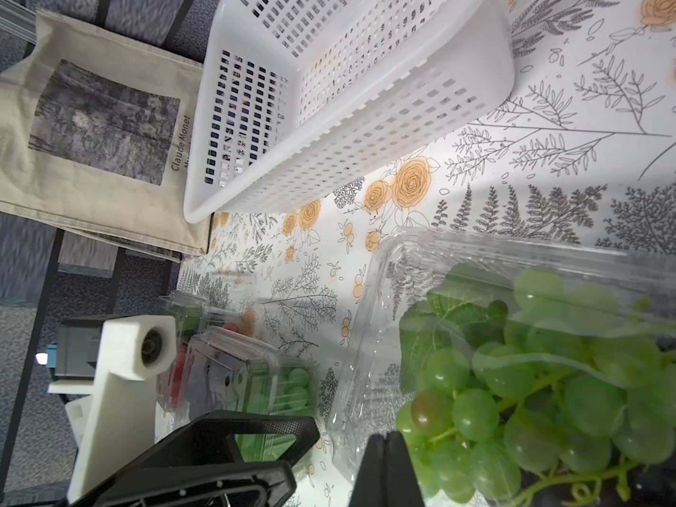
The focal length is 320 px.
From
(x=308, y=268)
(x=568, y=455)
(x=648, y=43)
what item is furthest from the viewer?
(x=308, y=268)

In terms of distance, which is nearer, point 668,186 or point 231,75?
point 668,186

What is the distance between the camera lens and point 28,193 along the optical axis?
54.8 cm

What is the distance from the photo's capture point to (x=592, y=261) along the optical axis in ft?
0.497

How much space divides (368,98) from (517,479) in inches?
5.98

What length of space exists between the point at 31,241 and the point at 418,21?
2.381 feet

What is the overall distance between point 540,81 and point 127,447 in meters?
0.311

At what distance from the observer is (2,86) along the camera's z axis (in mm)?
534

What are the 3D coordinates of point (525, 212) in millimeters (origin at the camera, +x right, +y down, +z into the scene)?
(116, -23, 185)

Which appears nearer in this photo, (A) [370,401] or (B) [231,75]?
(A) [370,401]

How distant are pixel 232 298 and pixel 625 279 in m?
0.459

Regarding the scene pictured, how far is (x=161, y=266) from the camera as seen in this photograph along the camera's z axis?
763 mm

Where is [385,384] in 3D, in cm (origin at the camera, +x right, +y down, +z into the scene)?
(3.9, 9.5, 24.2)

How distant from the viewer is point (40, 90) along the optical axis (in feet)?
1.813

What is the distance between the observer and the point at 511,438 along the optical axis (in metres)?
0.104

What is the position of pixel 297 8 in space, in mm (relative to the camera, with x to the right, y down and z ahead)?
(-43, -259, 385)

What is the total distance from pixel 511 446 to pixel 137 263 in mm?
794

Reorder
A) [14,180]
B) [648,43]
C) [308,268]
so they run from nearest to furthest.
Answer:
[648,43] → [308,268] → [14,180]

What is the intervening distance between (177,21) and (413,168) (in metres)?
0.585

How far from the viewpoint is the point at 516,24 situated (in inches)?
8.51

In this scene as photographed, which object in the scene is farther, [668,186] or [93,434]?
[93,434]

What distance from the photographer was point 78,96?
57.9 centimetres

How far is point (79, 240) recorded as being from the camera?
686 mm
